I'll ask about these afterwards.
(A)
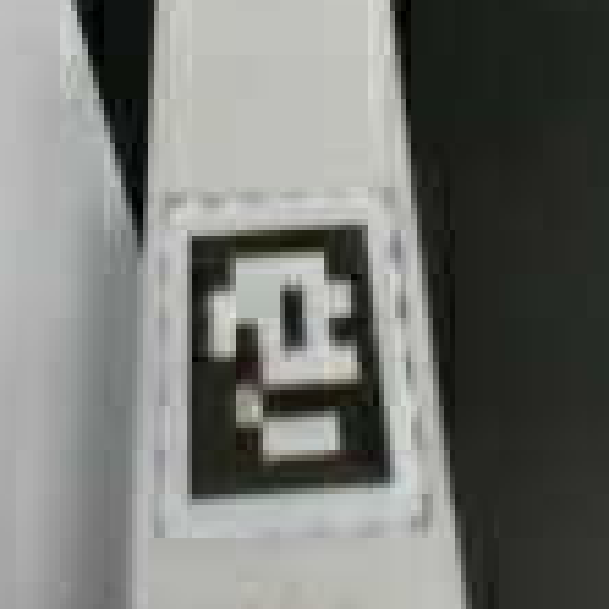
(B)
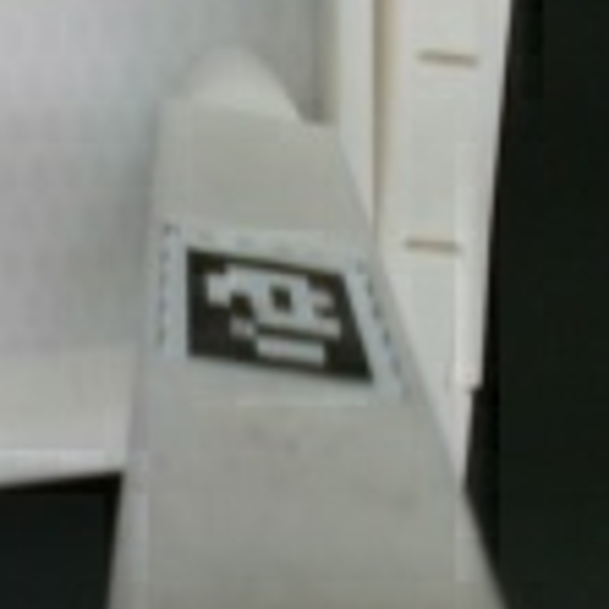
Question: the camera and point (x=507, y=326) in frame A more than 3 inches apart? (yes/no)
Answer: yes

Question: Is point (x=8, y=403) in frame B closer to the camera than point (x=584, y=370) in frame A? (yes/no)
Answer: no

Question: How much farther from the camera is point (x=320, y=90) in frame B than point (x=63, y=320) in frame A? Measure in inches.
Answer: 1.7 inches

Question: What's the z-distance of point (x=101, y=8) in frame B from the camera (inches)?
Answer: 6.9 inches

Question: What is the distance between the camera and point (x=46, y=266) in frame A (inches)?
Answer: 5.4 inches

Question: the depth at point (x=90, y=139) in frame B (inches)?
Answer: 7.1 inches

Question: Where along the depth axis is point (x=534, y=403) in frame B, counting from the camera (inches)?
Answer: 8.1 inches

